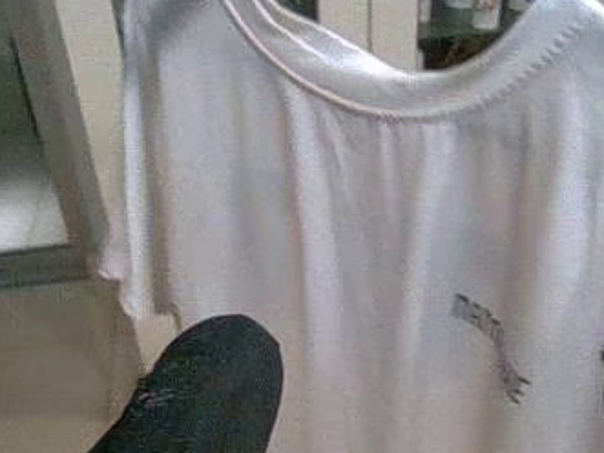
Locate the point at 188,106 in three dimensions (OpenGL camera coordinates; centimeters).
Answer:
(-6.5, 6.9, -45.2)

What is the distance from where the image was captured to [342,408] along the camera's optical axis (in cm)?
48.2

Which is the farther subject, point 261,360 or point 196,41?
point 196,41

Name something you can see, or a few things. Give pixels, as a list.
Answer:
- blue-hanger shirt [427, 322]

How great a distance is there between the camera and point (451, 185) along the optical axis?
383 millimetres

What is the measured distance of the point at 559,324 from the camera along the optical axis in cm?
37.5

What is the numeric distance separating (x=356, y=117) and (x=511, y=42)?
0.097 meters

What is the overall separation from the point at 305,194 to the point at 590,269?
162mm

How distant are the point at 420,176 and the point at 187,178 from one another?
156mm

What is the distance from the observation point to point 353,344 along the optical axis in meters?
0.462

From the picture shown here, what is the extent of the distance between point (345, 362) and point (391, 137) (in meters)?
0.156

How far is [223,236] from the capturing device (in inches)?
18.95

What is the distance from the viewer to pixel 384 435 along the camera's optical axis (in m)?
0.478

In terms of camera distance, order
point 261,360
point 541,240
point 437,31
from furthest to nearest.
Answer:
1. point 437,31
2. point 541,240
3. point 261,360

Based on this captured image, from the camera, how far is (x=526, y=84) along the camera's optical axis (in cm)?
33.3

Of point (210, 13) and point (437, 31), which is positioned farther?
point (437, 31)

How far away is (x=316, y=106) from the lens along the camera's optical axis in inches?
16.05

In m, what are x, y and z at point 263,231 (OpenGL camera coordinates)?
(-0.023, -0.004, -0.467)
